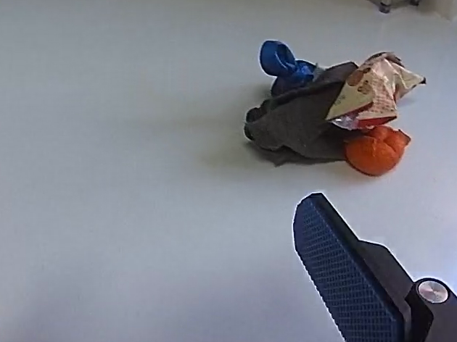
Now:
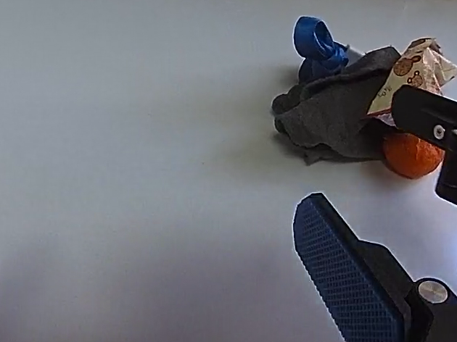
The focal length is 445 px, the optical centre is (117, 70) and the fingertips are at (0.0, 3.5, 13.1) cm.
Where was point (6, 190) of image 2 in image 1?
[11, 201]
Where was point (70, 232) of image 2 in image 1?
[71, 239]
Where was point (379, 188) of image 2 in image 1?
[343, 186]
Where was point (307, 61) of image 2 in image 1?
[278, 78]
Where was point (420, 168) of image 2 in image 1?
[379, 166]
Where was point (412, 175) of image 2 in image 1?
[373, 173]
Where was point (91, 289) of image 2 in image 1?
[95, 292]
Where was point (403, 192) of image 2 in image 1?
[366, 189]
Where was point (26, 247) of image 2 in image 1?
[33, 256]
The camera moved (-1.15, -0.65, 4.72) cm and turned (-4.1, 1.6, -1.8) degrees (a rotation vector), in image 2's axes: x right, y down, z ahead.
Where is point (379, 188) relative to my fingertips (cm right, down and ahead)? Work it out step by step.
Match in image 1: (343, 186)
Lens distortion: too large to triangulate
Depth ~ 20.1 cm
Right of the camera ~ 13.9 cm
Down from the camera ~ 6.3 cm
Offset = (right, down, depth) - fingertips = (13.9, 6.3, 20.1) - (0.0, 3.5, 13.1) = (13.9, 2.8, 7.0) cm
Between the fingers? no
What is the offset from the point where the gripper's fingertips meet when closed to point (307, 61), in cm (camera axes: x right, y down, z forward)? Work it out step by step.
Match in image 1: (278, 78)
Lens distortion: too large to triangulate
Depth ~ 24.5 cm
Right of the camera ~ 11.2 cm
Down from the camera ~ -0.6 cm
Offset = (right, down, depth) - fingertips = (11.2, -0.6, 24.5) - (0.0, 3.5, 13.1) = (11.2, -4.1, 11.4) cm
Between the fingers? no
